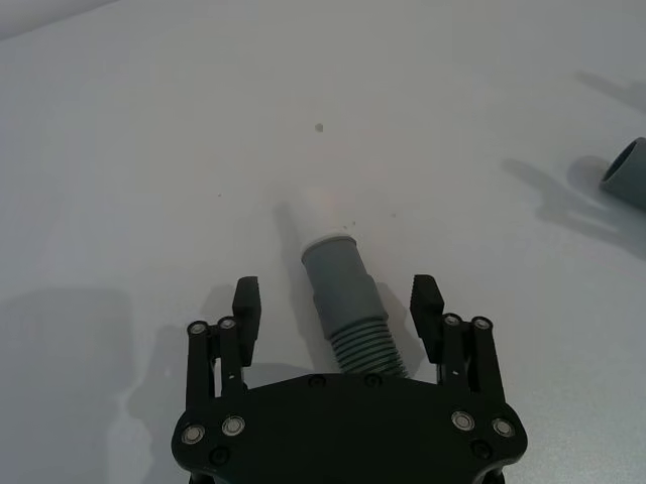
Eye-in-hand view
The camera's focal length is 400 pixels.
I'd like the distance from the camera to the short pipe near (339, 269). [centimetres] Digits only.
15.7
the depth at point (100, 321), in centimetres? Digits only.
16.1
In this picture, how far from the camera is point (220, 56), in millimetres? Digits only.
228
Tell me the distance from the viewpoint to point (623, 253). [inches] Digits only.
7.3
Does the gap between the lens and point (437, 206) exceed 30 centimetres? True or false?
false
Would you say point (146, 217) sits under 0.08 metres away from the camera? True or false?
false
